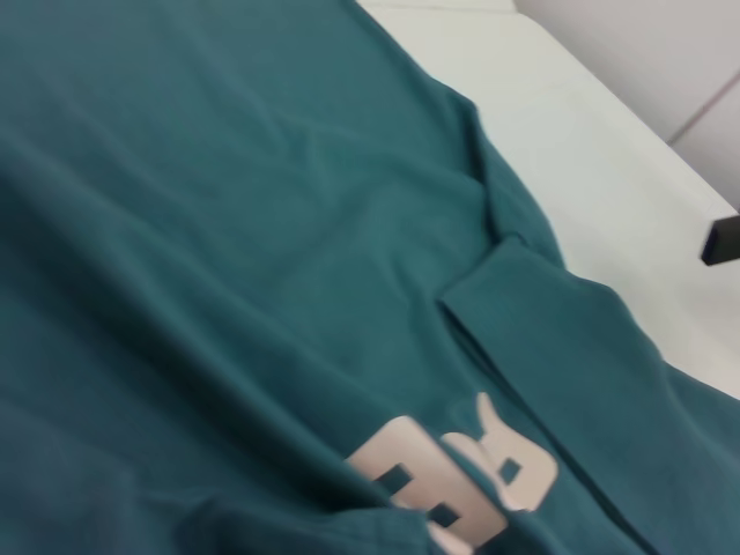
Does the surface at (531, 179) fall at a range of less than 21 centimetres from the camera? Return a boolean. false
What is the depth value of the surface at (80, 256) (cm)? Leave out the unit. 22.9
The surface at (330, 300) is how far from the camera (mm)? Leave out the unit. 296
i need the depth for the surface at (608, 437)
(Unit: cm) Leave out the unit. 32.4
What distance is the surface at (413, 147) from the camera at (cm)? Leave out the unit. 41.6
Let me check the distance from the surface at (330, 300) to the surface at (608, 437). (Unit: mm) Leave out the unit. 144
